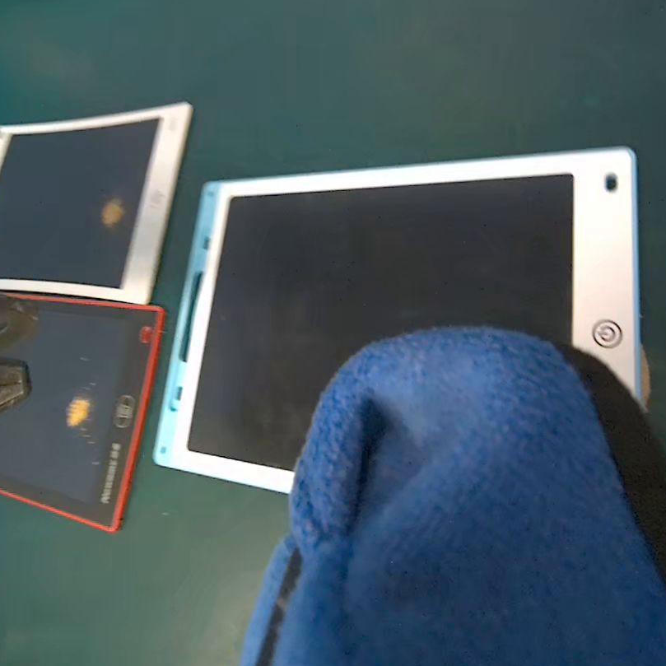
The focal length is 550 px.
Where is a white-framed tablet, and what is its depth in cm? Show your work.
Pixel: (506, 240)
Edge pixels: (174, 343), (638, 303)
Size in pixels = sqrt((638 - 174)^2 + (343 - 303)^2) = 466 px
Actual size: about 28.7 cm
Distance = focal length * actual size / size in pixels = 550 * 28.7 / 466 = 33.9 cm
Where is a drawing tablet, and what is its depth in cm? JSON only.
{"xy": [56, 453], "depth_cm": 41.4}
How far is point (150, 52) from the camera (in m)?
0.498
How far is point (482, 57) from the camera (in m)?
0.349
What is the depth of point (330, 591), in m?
0.074
